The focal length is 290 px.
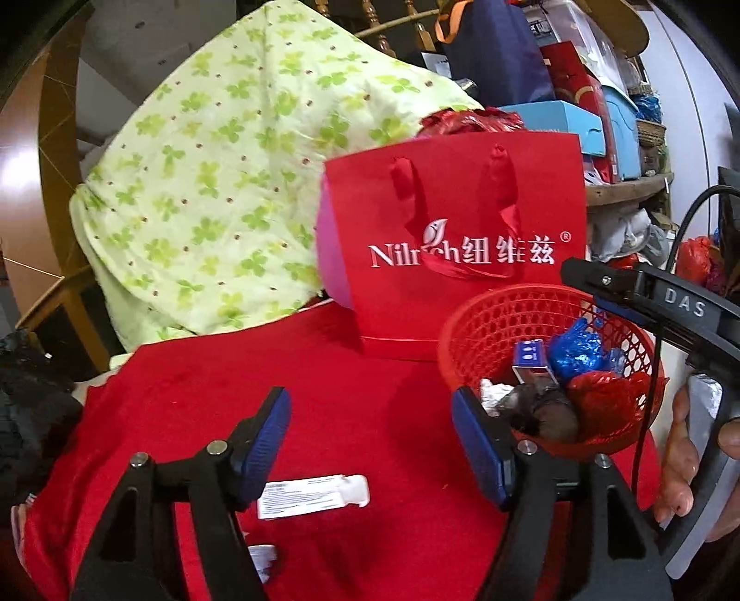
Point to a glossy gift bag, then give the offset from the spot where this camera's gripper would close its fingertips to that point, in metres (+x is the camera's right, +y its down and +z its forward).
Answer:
(463,222), offset (0.119, -0.155, 0.203)

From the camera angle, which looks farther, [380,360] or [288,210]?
[288,210]

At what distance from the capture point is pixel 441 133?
400 mm

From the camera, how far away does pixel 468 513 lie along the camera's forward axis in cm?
22.5

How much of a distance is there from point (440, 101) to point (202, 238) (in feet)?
2.86

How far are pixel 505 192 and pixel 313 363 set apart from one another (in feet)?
1.41

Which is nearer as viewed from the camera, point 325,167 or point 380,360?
point 325,167

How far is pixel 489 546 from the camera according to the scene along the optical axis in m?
0.19

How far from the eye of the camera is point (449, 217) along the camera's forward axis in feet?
1.11

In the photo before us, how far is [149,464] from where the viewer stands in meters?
0.06

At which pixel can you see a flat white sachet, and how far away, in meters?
[315, 497], 0.251 meters

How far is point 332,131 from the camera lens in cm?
62.6

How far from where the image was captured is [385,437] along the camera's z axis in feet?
1.13

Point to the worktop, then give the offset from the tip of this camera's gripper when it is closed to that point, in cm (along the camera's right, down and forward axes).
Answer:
(194, 398), offset (-37.8, 14.0, 38.4)

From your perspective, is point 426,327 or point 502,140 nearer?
point 502,140

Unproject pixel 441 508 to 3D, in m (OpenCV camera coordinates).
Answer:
(0.074, 0.197, 0.239)

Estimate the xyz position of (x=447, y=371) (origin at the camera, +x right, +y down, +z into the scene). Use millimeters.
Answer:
(65, 45, 228)

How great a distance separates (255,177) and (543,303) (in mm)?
975

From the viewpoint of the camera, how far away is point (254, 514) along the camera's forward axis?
265 millimetres

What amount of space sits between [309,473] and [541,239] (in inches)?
16.39
